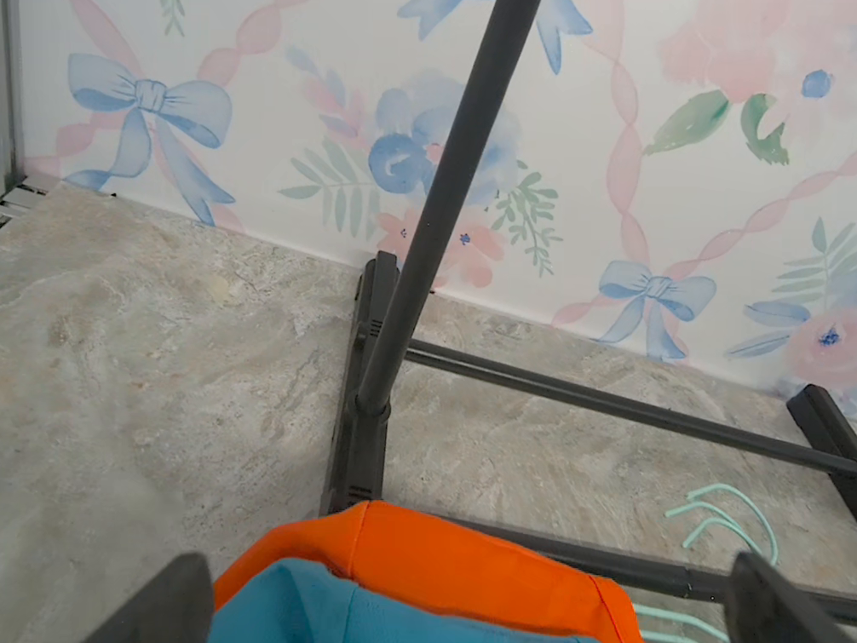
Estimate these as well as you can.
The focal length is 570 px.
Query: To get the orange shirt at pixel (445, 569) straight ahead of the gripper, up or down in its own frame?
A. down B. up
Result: A. down
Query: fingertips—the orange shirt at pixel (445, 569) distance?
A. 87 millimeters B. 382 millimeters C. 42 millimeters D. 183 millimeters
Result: D. 183 millimeters
